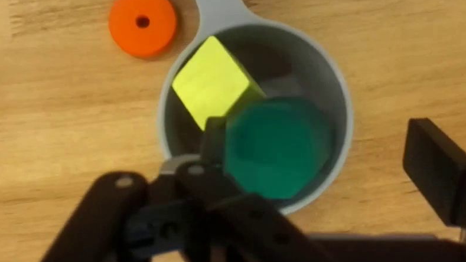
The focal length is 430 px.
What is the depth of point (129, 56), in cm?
24.2
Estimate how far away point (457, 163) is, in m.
0.128
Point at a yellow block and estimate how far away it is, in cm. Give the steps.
Location: (212, 83)
Opposite edges: (183, 104), (240, 64)
Size in pixels = sqrt((240 - 183)^2 + (104 - 64)^2) = 70 px
Actual size ≈ 3.0 cm
Depth = focal length * actual size / size in pixels = 430 * 3.0 / 70 = 18.4 cm
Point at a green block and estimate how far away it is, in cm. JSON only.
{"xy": [272, 151], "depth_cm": 17.9}
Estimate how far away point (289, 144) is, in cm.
18.0
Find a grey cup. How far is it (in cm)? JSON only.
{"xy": [323, 78], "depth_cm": 21.2}
